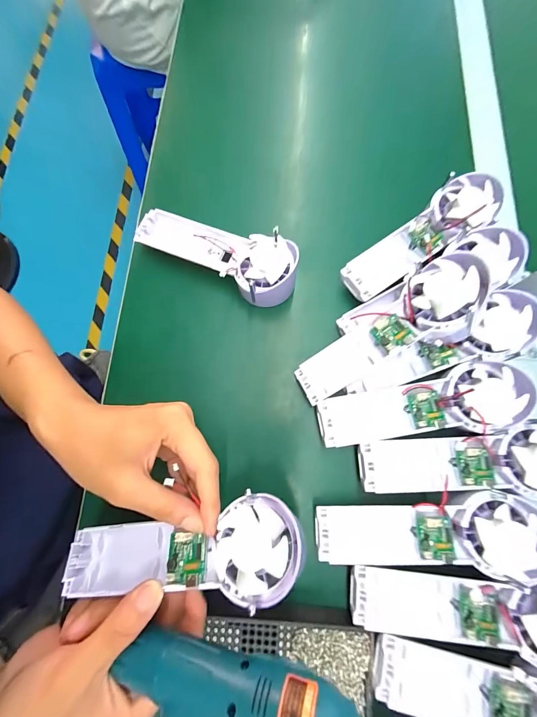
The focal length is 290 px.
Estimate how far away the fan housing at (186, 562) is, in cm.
20.6
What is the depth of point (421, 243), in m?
0.282
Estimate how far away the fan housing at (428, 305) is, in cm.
26.5
